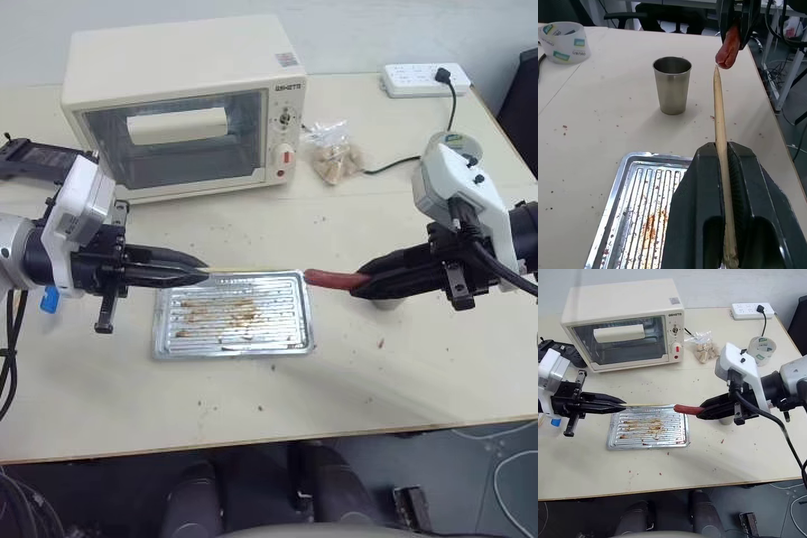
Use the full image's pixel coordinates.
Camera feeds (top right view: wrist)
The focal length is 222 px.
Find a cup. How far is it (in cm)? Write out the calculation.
Pixel: (672, 84)
Edges: (672, 56), (672, 114)
Span in the image = 114 - 56 = 58 px
True span ≈ 9.7 cm
Distance from the camera = focal length * true span / span in the image = 222 * 9.7 / 58 = 37.1 cm
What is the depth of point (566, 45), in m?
0.47
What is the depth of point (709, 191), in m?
0.06
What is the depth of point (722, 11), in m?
0.20
